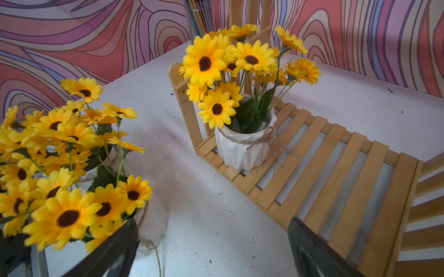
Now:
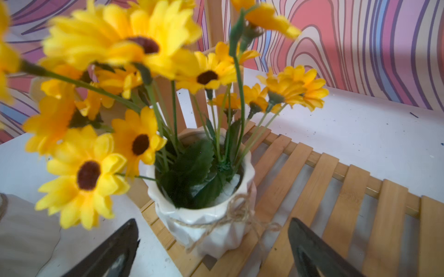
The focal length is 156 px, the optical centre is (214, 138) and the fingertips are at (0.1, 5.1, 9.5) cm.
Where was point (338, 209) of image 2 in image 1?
[321, 149]
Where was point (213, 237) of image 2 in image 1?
[252, 151]
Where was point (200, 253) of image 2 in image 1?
[240, 166]
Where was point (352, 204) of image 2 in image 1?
[330, 146]
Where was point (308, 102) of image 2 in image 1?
[309, 80]
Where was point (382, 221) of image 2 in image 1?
[345, 154]
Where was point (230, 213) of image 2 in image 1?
[264, 136]
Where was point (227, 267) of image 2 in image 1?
[255, 174]
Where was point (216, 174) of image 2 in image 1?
[254, 120]
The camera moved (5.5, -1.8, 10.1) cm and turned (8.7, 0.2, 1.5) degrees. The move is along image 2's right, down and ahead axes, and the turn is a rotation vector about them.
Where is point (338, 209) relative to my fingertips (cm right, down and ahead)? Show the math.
Same point in image 1: (321, 149)
Lens distortion: small, but non-square pixels can throw off triangulation
Depth ≈ 16.5 cm
Right of the camera ≈ 13.2 cm
Down from the camera ≈ 7.1 cm
From the fingertips = (right, down, depth) - fingertips = (13.2, 7.1, 16.5) - (0.1, 5.1, 9.5) = (13.1, 2.0, 7.0) cm
Between the fingers? no
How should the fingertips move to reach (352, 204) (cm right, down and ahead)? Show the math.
Same point in image 1: (330, 146)
Lens distortion: small, but non-square pixels can throw off triangulation
Depth ≈ 16.7 cm
Right of the camera ≈ 14.8 cm
Down from the camera ≈ 6.6 cm
From the fingertips = (right, down, depth) - fingertips = (14.8, 6.6, 16.7) - (0.1, 5.1, 9.5) = (14.7, 1.5, 7.2) cm
Between the fingers? no
